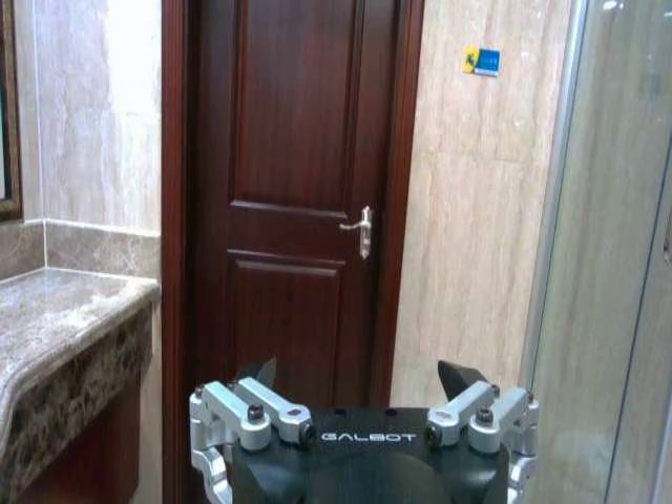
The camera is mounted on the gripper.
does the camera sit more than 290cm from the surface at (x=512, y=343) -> no
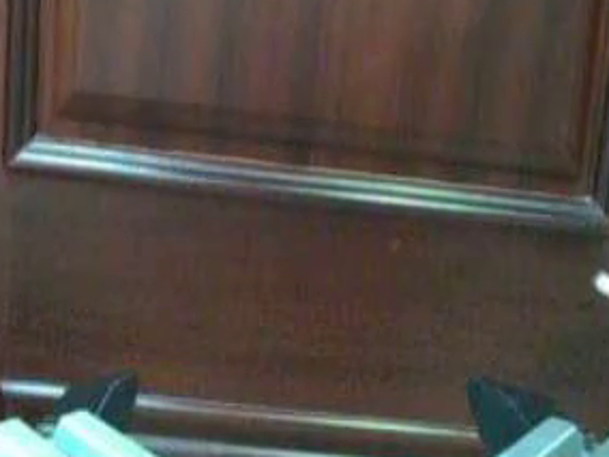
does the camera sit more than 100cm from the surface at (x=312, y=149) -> no
